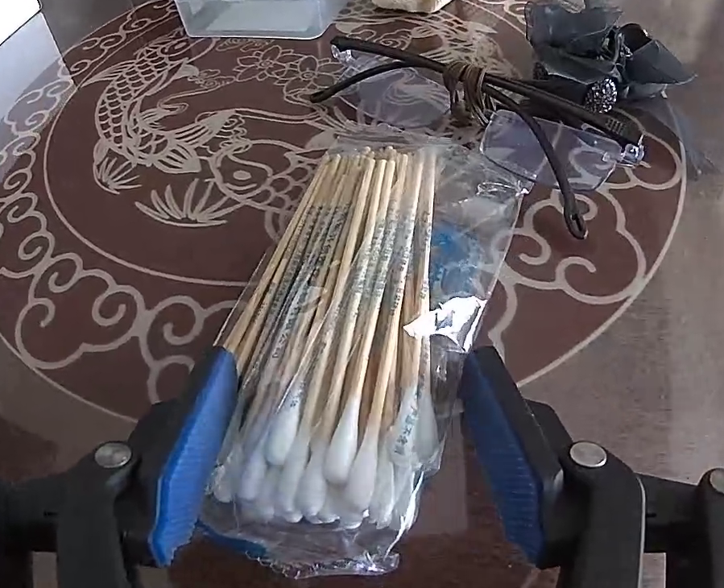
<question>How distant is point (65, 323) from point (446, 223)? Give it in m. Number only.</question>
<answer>0.129</answer>
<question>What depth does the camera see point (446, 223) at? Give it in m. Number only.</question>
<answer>0.135</answer>
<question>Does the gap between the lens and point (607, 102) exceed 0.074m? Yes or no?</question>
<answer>yes</answer>
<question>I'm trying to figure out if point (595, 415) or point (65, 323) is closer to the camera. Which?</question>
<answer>point (595, 415)</answer>
